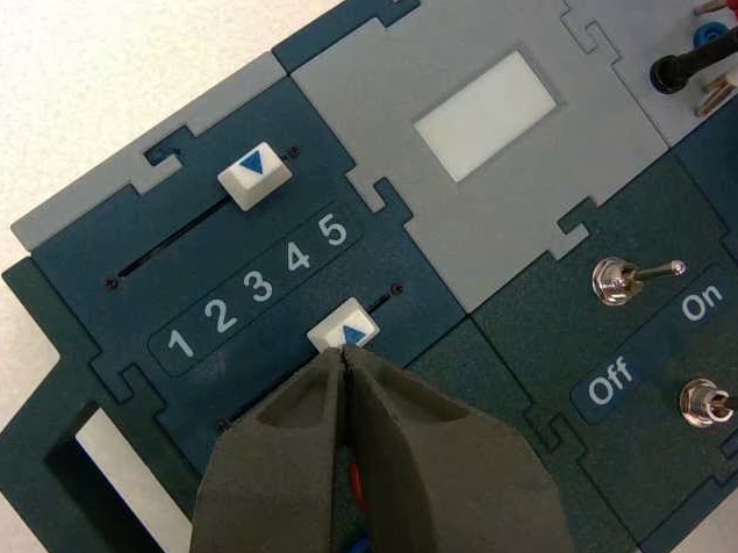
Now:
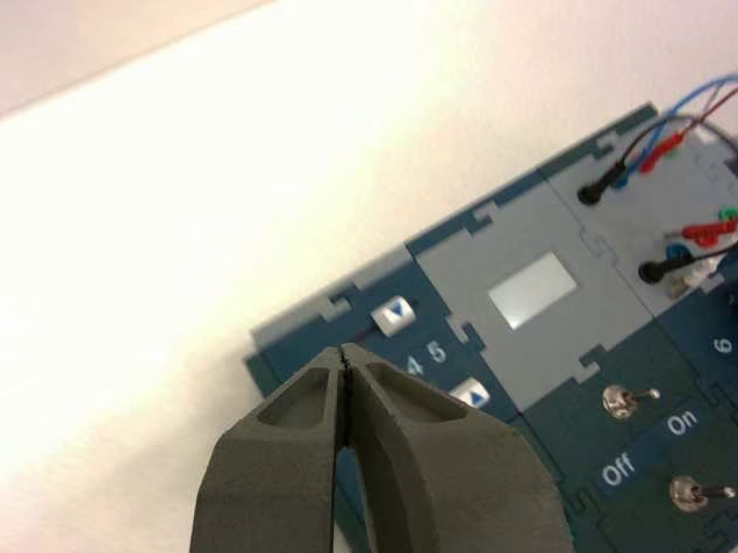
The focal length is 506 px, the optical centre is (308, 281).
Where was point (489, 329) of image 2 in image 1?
[419, 186]
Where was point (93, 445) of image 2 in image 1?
out of view
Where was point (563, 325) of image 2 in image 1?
[533, 171]
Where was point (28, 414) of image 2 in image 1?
out of view
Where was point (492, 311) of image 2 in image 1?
[422, 157]
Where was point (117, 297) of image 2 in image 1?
out of view
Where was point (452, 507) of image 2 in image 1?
on the gripper
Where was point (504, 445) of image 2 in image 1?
on the gripper
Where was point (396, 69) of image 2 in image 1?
out of view
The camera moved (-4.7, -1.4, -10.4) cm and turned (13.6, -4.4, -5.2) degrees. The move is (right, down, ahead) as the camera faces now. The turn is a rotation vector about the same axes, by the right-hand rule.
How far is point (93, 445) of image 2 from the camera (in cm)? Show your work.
Same point in image 1: out of view, so can't triangulate
Depth ≈ 24.9 cm
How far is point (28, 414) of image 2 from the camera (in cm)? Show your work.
Same point in image 1: out of view, so can't triangulate
Depth ≈ 25.3 cm
